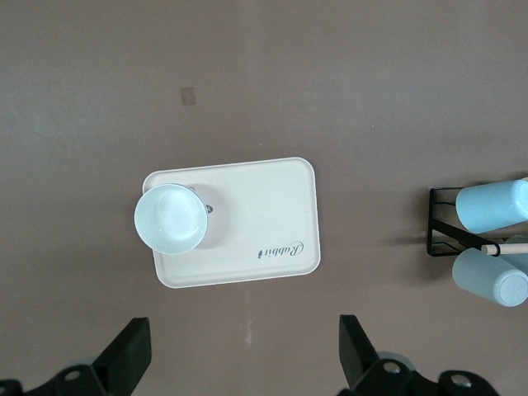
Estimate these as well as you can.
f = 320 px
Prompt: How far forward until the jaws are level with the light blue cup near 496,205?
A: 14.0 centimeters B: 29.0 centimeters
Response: B: 29.0 centimeters

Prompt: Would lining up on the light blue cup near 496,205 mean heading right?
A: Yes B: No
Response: A: Yes

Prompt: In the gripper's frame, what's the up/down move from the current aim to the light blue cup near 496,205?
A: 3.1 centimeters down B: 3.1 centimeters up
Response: B: 3.1 centimeters up

